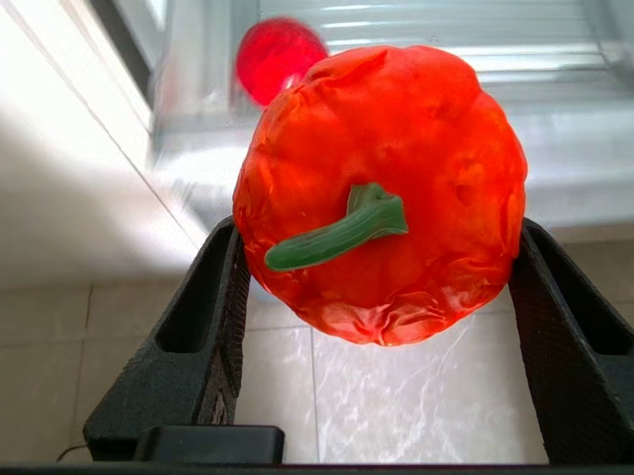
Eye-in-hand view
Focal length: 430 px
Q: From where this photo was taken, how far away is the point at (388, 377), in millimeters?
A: It's 1096 mm away.
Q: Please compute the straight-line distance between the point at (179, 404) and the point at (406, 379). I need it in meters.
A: Roughly 1.108 m in a straight line.
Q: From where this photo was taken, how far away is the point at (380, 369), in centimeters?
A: That's 110.6 cm.
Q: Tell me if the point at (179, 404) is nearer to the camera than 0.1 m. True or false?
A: True
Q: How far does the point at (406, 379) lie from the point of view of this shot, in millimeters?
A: 1088 mm, roughly.
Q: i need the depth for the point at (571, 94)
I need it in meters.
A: Close to 0.420 m.
